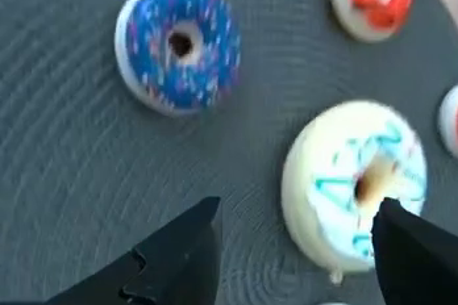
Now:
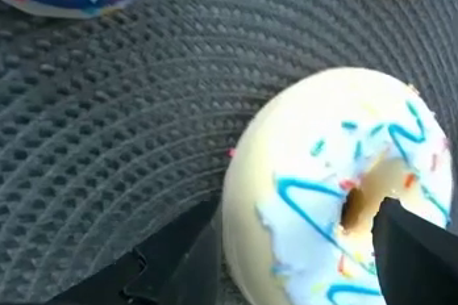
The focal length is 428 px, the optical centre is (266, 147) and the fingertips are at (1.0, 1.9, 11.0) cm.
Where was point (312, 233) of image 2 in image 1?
[339, 208]
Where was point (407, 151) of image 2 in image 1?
[390, 150]
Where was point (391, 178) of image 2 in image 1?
[382, 167]
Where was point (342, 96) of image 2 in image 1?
[347, 125]
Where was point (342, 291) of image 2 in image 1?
[362, 239]
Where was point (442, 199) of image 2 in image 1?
[419, 176]
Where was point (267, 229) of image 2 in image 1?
[312, 208]
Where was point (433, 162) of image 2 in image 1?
[409, 153]
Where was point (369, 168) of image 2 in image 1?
[367, 164]
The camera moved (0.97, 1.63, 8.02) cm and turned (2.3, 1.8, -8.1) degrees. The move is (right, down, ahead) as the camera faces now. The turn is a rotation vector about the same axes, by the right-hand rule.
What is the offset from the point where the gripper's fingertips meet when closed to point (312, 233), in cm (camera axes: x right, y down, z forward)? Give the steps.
Same point in image 1: (339, 208)
Lens distortion: small
Without the rotation = (339, 208) rotated by (-2.3, -1.8, 8.1) degrees = (315, 234)
Parallax in x = 315 - 312 = 3 px, too small to triangulate
Depth by eye ~ 11.2 cm
Right of the camera = (x - centre x) * depth / focal length = (312 - 266) * 11.2 / 428 = 1.2 cm
Down from the camera = (y - centre y) * depth / focal length = (233 - 147) * 11.2 / 428 = 2.3 cm
From the fingertips = (right, down, depth) - fingertips = (1.2, 2.3, 11.2) - (1.0, 1.9, 11.0) = (0.2, 0.4, 0.2) cm
If I closed now, would that point be between the fingertips? yes
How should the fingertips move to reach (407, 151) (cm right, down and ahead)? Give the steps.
Same point in image 1: (390, 150)
Lens distortion: small
Without the rotation = (390, 150) rotated by (-2.3, -1.8, 8.1) degrees = (373, 183)
Parallax in x = 373 - 407 = -34 px
Pixels from centre = 373 - 266 = 107 px
Depth = (focal length * move right - pixels from centre * move ahead) / parallax = (428 * 0.97 - 107 * 8.02) / (-34) = (415.16 - 858.14) / (-34) = -442.98 / (-34) = 13.0 cm
Right of the camera = (x - centre x) * depth / focal length = (407 - 266) * 13.0 / 428 = 4.3 cm
Down from the camera = (y - centre y) * depth / focal length = (151 - 147) * 13.0 / 428 = 0.1 cm
From the fingertips = (right, down, depth) - fingertips = (4.3, 0.1, 13.0) - (1.0, 1.9, 11.0) = (3.3, -1.8, 2.0) cm
If I closed now, would that point be between the fingertips? no
